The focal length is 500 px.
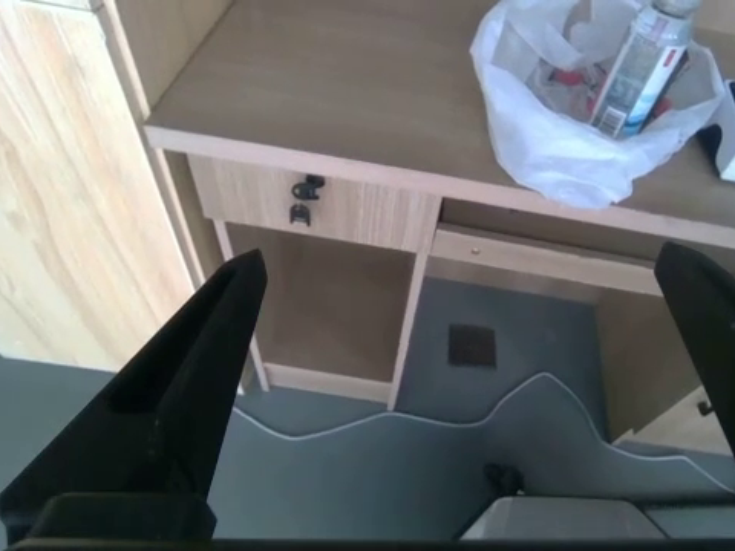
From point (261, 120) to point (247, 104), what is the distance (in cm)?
3.0

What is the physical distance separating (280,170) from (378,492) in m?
0.692

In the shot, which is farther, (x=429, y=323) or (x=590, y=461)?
(x=429, y=323)

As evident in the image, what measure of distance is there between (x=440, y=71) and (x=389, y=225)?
0.219 metres

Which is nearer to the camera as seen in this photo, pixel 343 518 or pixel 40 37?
pixel 40 37

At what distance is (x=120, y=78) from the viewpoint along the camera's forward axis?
1.739 ft

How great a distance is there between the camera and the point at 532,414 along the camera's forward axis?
3.630 feet

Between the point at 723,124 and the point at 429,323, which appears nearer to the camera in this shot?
the point at 723,124

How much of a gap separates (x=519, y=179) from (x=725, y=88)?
0.999 ft

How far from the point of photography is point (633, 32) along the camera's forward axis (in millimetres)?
474

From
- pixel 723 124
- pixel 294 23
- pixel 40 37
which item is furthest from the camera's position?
pixel 294 23

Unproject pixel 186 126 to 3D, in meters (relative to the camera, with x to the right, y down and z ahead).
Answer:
(-0.192, -0.158, 0.564)

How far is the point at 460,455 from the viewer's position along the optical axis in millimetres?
1046

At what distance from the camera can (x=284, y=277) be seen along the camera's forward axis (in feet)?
3.444

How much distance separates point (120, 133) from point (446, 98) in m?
0.373

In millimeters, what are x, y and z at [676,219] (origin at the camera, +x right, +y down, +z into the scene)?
(338, -61, 536)

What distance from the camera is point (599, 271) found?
2.082 ft

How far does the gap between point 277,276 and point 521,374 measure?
597 millimetres

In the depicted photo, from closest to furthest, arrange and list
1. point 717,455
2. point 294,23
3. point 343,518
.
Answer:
point 294,23
point 343,518
point 717,455

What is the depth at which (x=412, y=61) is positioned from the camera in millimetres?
673

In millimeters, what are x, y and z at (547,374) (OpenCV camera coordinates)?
(421, 234, 1165)

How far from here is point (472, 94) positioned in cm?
63.9

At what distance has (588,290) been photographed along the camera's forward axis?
125.1 cm
